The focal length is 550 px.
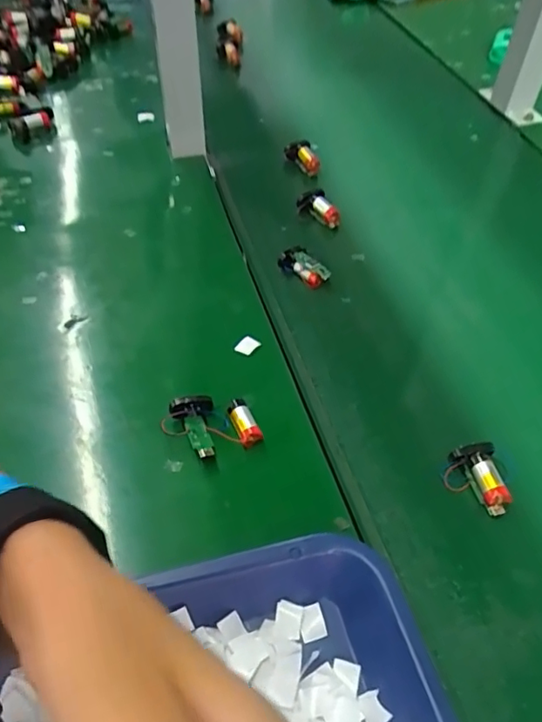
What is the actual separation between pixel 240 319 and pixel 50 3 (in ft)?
2.488

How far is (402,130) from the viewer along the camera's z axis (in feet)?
2.544

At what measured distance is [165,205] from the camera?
63.3 centimetres

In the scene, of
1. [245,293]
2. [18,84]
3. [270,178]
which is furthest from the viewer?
[18,84]

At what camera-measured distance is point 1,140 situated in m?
0.697

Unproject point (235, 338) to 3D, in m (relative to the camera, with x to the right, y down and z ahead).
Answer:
(-0.031, -0.019, 0.483)

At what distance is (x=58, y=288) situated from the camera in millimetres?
508

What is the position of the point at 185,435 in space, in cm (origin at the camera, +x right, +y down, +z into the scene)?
(-6.4, 5.5, 40.6)

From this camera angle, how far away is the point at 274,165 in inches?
27.25

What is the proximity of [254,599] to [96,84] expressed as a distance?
0.758 m

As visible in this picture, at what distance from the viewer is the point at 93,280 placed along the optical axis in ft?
1.709

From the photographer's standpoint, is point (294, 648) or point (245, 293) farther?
point (245, 293)

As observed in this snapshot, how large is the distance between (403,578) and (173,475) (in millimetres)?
172

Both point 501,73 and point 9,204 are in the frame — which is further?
point 501,73

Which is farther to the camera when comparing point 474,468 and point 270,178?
point 270,178

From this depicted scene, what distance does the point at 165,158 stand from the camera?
2.310ft

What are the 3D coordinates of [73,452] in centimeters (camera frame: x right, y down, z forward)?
(-14.3, 6.7, 39.2)

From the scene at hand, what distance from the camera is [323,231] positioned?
619 mm

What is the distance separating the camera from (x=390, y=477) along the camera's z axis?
1.342 ft

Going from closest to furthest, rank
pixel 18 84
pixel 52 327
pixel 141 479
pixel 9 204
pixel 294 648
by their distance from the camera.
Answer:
1. pixel 294 648
2. pixel 141 479
3. pixel 52 327
4. pixel 9 204
5. pixel 18 84

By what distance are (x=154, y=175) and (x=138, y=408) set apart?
37.2 cm

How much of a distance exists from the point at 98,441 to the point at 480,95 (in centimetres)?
72.4

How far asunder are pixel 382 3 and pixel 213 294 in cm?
79.1
